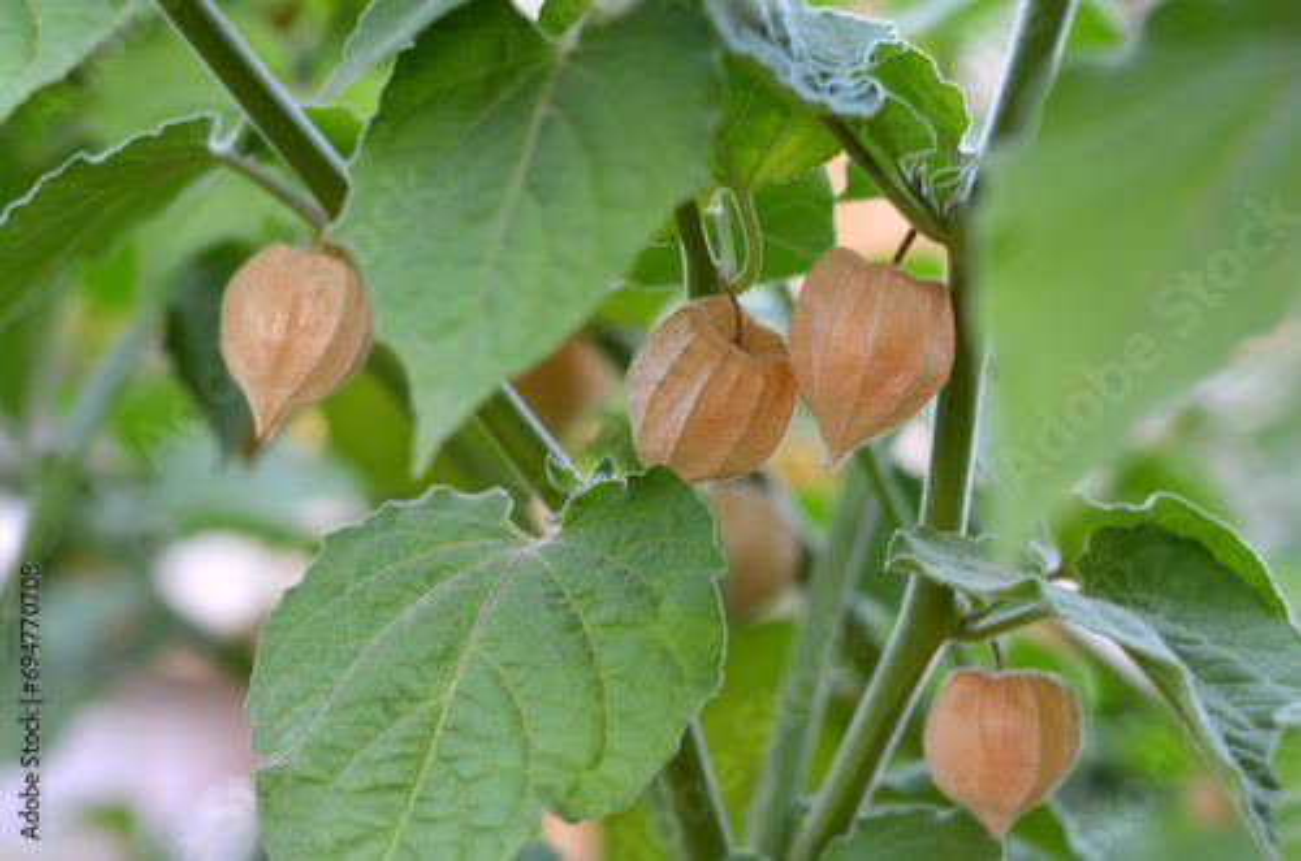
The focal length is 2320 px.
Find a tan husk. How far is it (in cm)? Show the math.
Position in the image: (867, 347)
Opposite edges: (833, 466), (880, 264)
Size in pixels = sqrt((880 - 833)^2 + (466 - 264)^2) = 207 px
Physical size: about 3.9 cm
Depth = focal length * physical size / size in pixels = 2320 * 3.9 / 207 = 43.7 cm
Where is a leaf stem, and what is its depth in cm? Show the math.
Position in the image: (885, 180)
Opposite edges: (823, 118), (943, 240)
Size in pixels = sqrt((943 - 823)^2 + (240 - 118)^2) = 171 px
Physical size: about 3.3 cm
Depth = focal length * physical size / size in pixels = 2320 * 3.3 / 171 = 44.8 cm
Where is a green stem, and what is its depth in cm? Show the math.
Position in the image: (748, 225)
Opposite edges: (716, 136), (753, 282)
Size in pixels = sqrt((753 - 716)^2 + (282 - 136)^2) = 151 px
Physical size: about 3.0 cm
Depth = focal length * physical size / size in pixels = 2320 * 3.0 / 151 = 46.1 cm
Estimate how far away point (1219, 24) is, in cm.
35.4
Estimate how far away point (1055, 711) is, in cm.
48.0
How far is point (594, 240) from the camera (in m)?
0.371
